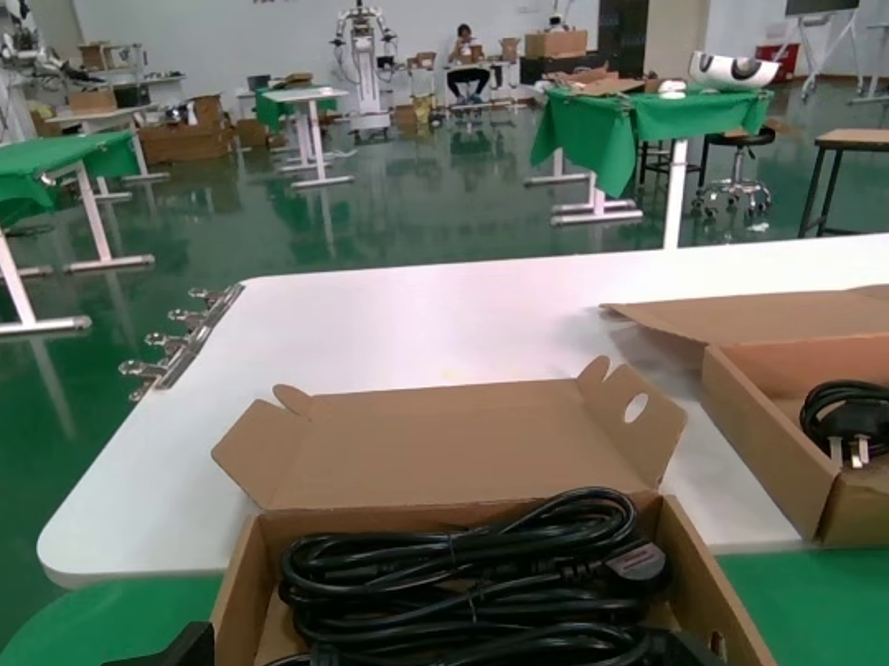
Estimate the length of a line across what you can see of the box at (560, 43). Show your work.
Physical size ≈ 41.3 cm
Opposite edges: (525, 43), (587, 43)
Size in the image = 587 - 525 = 62 px
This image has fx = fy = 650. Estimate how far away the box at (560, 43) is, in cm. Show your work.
Depth = focal length · physical size / size in the image = 650 · 41.3 / 62 = 433.0 cm
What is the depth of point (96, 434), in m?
2.054
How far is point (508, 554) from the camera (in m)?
0.342
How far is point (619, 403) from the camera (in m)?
0.456
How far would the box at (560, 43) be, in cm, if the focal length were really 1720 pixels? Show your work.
Depth = focal length · physical size / size in the image = 1720 · 41.3 / 62 = 1145.7 cm
